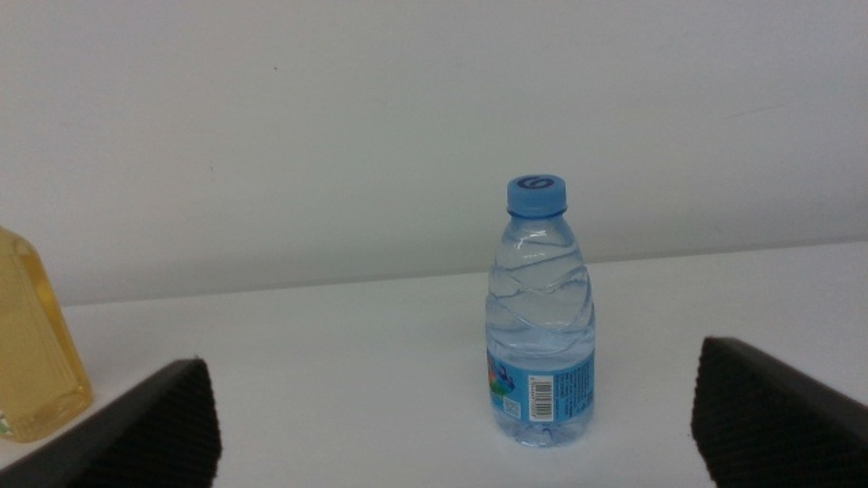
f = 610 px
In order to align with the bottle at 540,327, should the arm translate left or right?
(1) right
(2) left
(1) right
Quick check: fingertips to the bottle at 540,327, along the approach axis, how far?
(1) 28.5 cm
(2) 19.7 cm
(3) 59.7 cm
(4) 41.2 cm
(2) 19.7 cm
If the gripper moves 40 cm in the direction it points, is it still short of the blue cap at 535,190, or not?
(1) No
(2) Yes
(1) No
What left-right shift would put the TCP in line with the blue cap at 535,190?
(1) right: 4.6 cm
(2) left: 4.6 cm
(1) right: 4.6 cm
